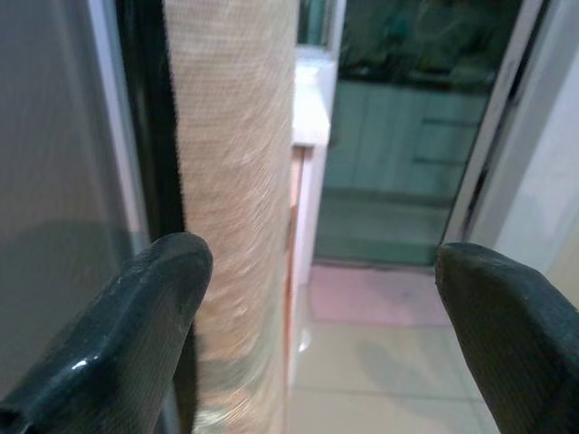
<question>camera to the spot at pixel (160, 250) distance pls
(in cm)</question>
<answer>7.9</answer>
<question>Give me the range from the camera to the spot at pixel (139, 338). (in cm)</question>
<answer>6.2</answer>
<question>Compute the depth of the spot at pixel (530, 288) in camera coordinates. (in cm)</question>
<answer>6.8</answer>
